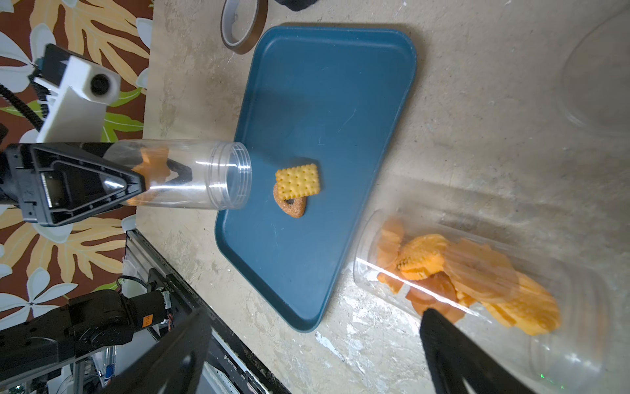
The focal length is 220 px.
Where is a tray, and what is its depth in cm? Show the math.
Location: (331, 79)
Endpoints: (251, 283), (348, 29)
Size in pixels = √((348 - 251)² + (283 - 29)²) = 272 px
True size ≈ 31.0 cm
Depth = focal length · true size / size in pixels = 220 · 31.0 / 272 = 25.1 cm
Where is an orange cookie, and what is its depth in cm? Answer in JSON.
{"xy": [480, 270], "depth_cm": 13.7}
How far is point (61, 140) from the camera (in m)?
0.211
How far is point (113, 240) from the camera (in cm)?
62.9
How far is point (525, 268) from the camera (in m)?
0.154
